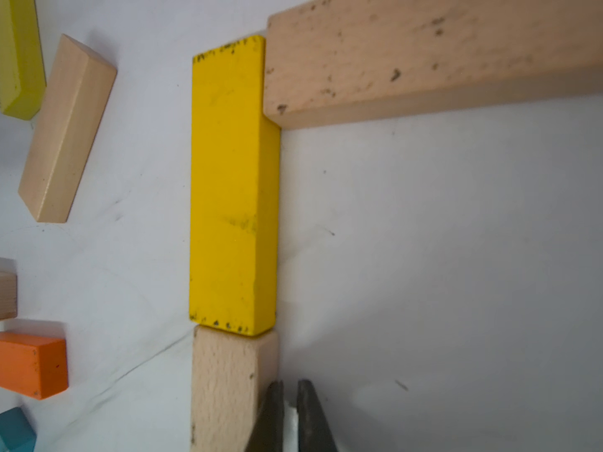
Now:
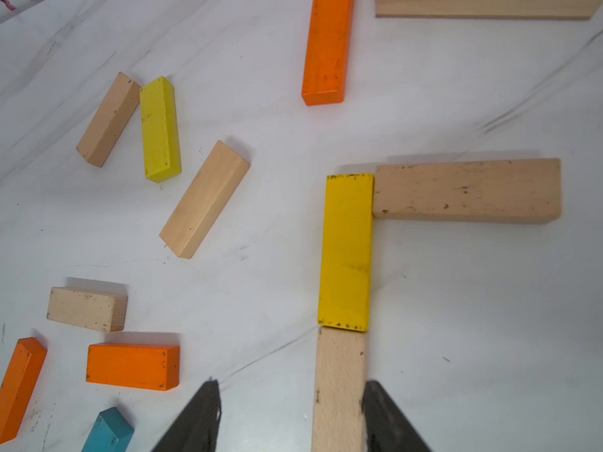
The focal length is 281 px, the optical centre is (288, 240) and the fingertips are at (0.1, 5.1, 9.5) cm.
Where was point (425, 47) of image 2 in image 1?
out of view
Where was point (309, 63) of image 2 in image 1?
out of view
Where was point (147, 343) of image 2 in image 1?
[35, 335]
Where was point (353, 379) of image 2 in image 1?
[239, 417]
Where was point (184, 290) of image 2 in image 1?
[64, 266]
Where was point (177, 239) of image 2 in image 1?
[34, 196]
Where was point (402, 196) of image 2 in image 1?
[311, 71]
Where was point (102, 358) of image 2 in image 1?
out of view
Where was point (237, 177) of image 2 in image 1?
[99, 92]
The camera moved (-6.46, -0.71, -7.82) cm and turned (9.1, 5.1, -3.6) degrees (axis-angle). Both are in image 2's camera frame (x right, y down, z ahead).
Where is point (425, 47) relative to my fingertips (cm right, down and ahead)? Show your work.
Match in image 1: out of view, so can't triangulate
Depth: about 18.6 cm
Right of the camera: about 9.2 cm
Down from the camera: about -11.9 cm
Offset = (right, down, depth) - fingertips = (9.2, -11.9, 18.6) - (0.1, 5.1, 9.5) = (9.1, -17.0, 9.1) cm
If I closed now, would that point be between the fingertips? no
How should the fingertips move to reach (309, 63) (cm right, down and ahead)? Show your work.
Match in image 1: out of view, so can't triangulate
Depth: about 20.2 cm
Right of the camera: about 1.6 cm
Down from the camera: about -11.9 cm
Offset = (right, down, depth) - fingertips = (1.6, -11.9, 20.2) - (0.1, 5.1, 9.5) = (1.5, -17.0, 10.7) cm
If I closed now, would that point be between the fingertips? no
